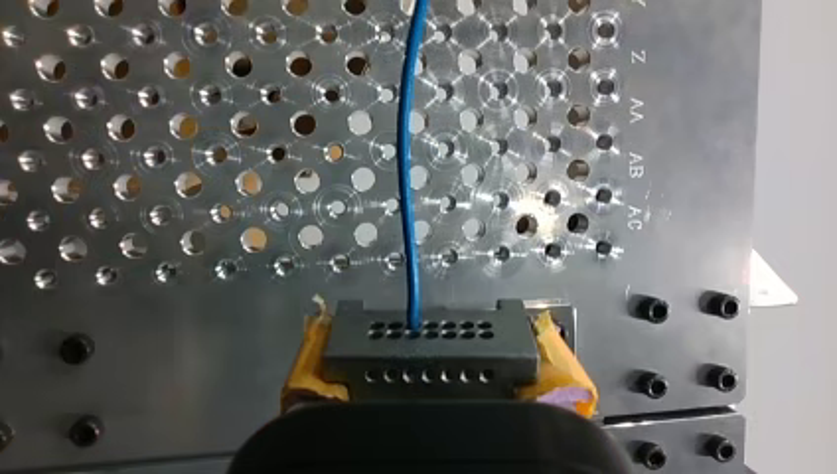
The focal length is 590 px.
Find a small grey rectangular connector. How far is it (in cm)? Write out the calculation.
Position in the image: (468, 358)
Edges: (326, 349), (535, 349)
Size in the image = 535 - 326 = 209 px
True size ≈ 4.0 cm
Distance from the camera = focal length * true size / size in the image = 590 * 4.0 / 209 = 11.3 cm
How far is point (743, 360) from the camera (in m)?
0.24
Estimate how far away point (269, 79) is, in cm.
20.5
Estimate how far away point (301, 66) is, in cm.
20.7
